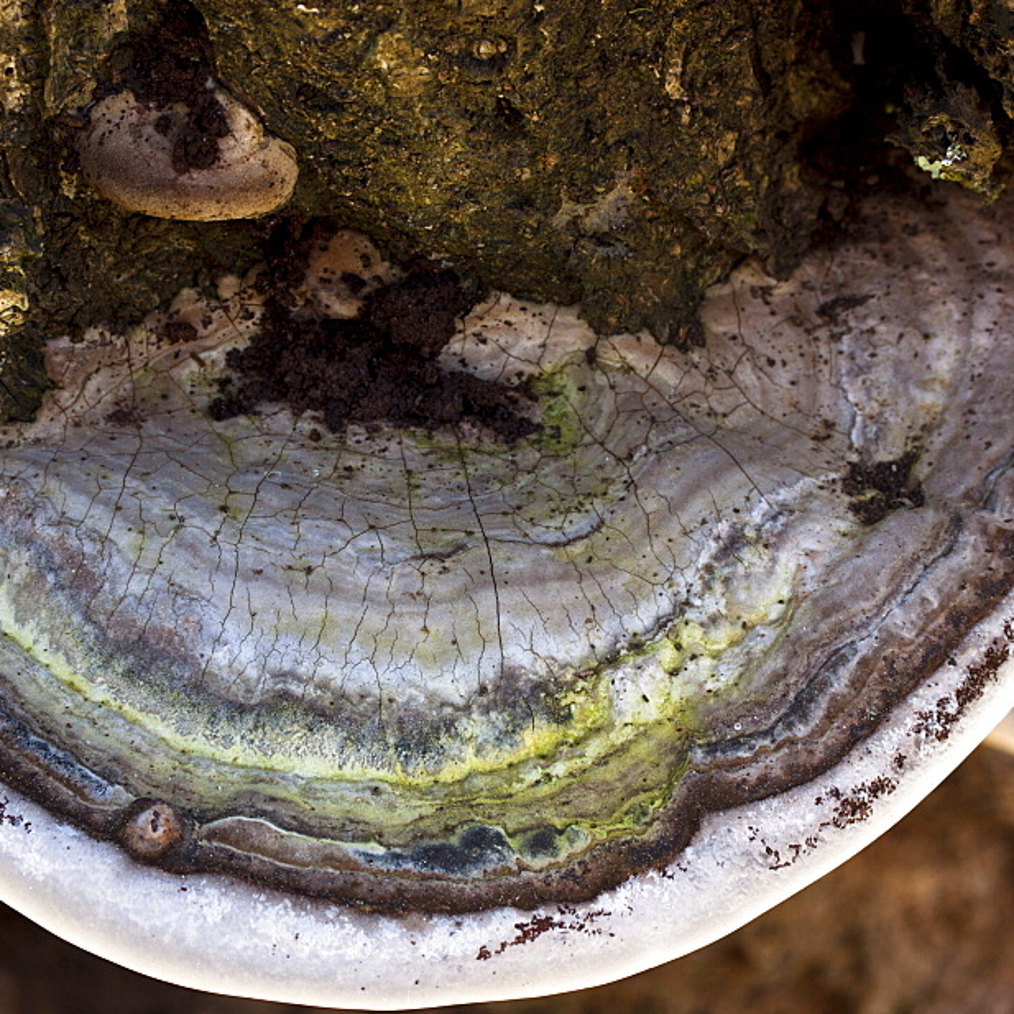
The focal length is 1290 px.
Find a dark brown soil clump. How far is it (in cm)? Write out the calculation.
Position in the image: (375, 367)
Endpoints: (230, 364), (523, 396)
Size in pixels = √((523 − 230)² + (396 − 364)²) = 295 px
Actual size ≈ 4.2 cm
Distance = focal length × actual size ÷ size in pixels = 1290 × 4.2 ÷ 295 = 18.4 cm
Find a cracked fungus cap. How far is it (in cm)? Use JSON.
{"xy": [483, 595], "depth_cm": 16.8}
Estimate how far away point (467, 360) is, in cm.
18.7
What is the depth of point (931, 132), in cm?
16.8
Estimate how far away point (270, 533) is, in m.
0.17
